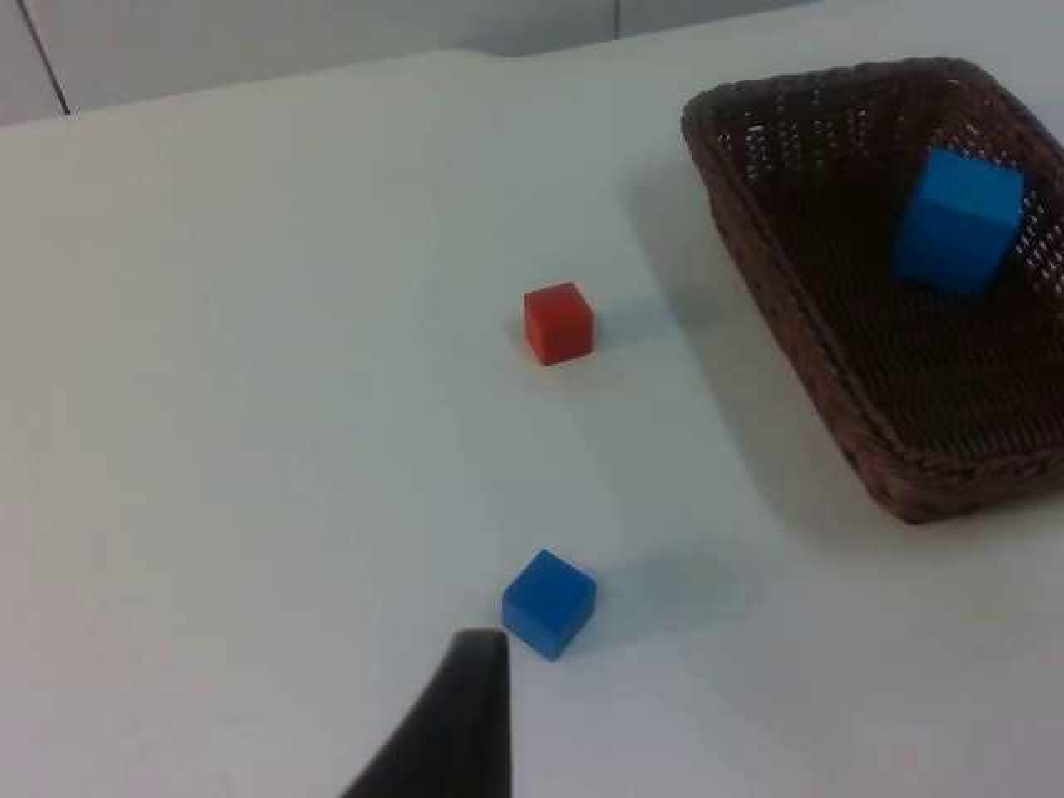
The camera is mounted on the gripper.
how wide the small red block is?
Close to 1.5 inches.
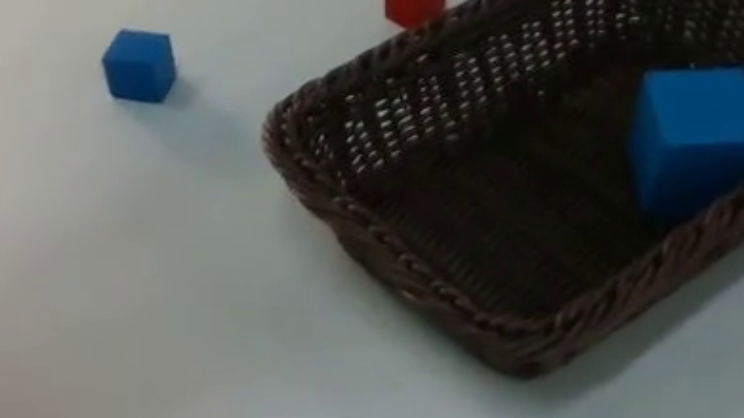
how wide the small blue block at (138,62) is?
Close to 1.6 inches.
